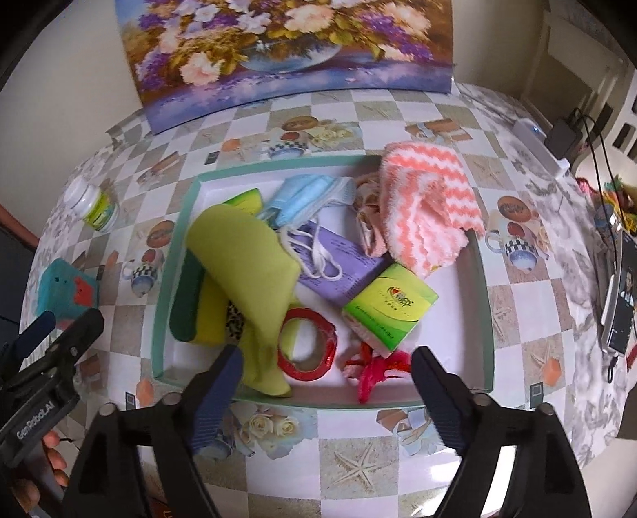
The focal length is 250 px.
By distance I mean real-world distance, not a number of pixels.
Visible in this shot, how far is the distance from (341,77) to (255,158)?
0.719 feet

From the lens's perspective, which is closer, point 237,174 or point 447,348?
point 447,348

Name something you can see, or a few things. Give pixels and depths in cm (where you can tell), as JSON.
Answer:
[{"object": "pink-and-white chevron towel", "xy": [426, 208], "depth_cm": 19.0}, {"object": "red ribbon", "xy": [373, 371], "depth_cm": 16.6}, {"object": "red tape ring", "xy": [307, 345]}, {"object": "green label", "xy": [96, 208]}, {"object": "phone", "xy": [624, 306]}, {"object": "blue face mask", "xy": [308, 198], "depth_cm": 21.8}]

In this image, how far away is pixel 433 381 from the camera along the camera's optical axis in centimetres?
8.0

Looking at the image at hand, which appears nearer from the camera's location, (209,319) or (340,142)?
(209,319)

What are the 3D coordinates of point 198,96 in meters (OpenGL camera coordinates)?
(-0.223, 0.308, -0.359)

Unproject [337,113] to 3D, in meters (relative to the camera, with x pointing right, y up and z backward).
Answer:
(0.027, 0.219, -0.331)

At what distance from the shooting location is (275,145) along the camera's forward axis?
31.3cm

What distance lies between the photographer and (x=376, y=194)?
8.83 inches

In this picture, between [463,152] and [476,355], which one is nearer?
[476,355]

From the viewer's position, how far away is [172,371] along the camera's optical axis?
200 mm

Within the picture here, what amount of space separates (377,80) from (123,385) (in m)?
0.580

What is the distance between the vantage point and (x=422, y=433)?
0.516 feet

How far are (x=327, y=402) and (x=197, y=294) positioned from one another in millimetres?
132

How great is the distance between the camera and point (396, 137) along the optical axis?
295 millimetres

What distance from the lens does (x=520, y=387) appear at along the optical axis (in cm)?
15.6

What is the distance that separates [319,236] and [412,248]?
8.1 centimetres

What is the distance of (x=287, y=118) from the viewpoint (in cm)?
33.9
